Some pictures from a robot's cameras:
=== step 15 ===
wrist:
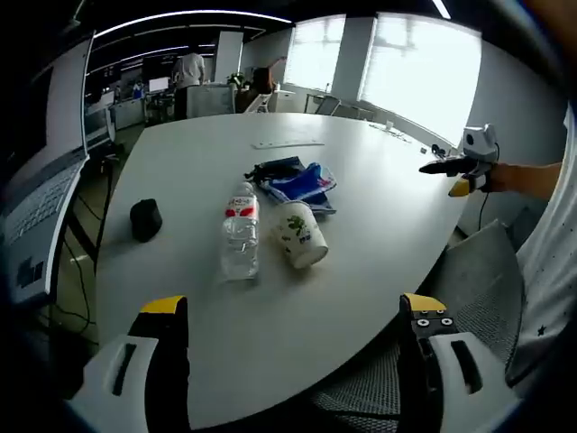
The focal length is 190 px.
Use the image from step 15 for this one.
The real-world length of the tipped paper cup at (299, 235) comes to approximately 96 mm.
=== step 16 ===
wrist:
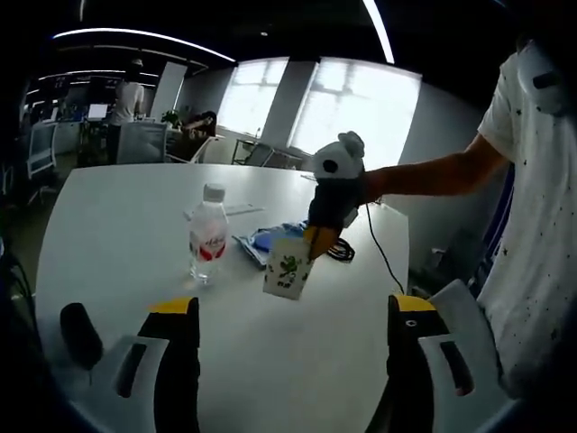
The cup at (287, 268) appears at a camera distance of 243 mm.
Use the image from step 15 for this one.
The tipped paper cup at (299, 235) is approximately 57 mm in width.
